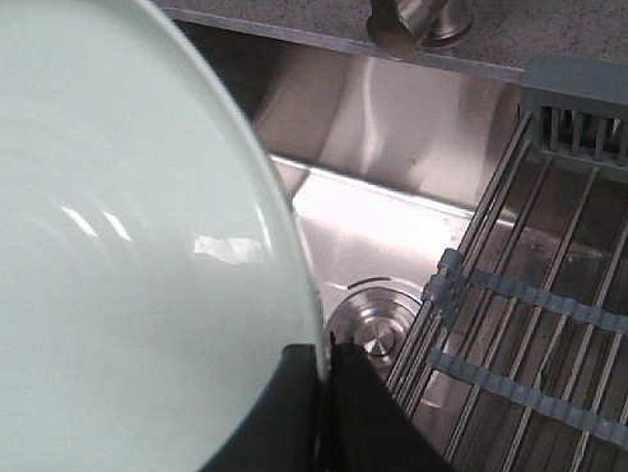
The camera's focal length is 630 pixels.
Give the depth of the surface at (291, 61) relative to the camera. 0.600 m.
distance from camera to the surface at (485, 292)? 0.458 m.
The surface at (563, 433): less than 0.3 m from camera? Nope.
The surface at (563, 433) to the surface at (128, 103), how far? 0.407 m.
